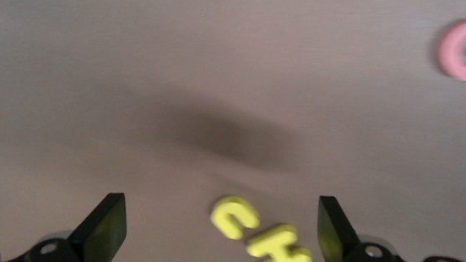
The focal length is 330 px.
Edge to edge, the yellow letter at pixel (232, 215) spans 3 cm.
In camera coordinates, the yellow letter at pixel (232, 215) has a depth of 21 cm.
